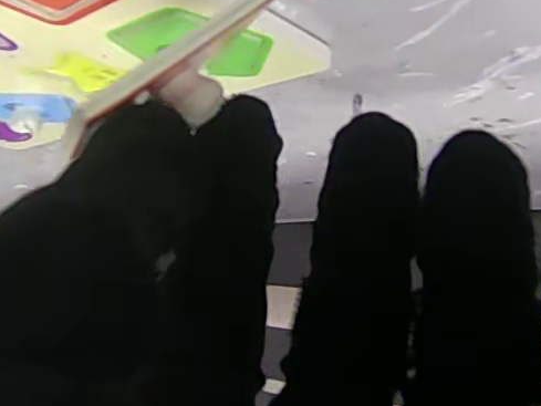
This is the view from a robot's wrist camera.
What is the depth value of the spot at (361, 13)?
6.6in.
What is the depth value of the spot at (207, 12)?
6.5in.
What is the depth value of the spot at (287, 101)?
9.6in.
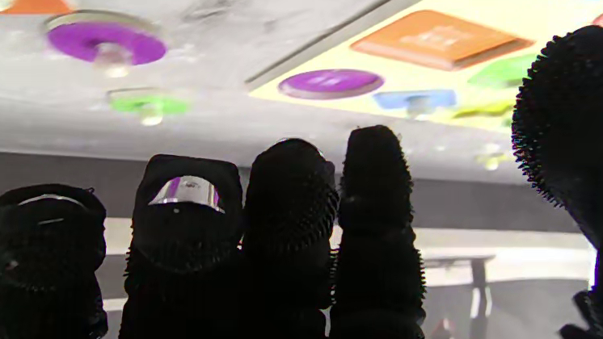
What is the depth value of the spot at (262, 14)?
5.6in.
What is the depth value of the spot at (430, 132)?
14.5in.
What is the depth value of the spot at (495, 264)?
36.7in.
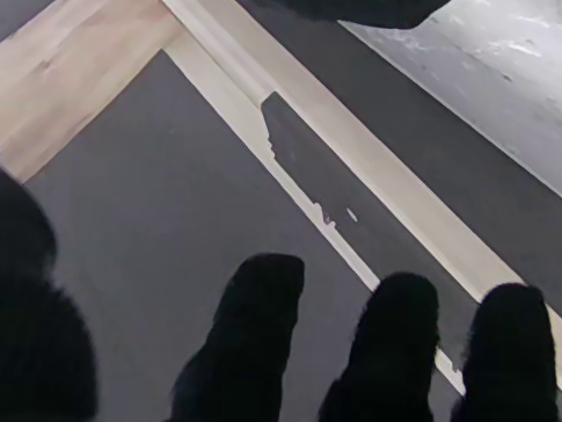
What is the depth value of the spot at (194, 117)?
26.9in.
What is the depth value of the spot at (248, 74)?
26.5in.
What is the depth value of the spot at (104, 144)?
28.2in.
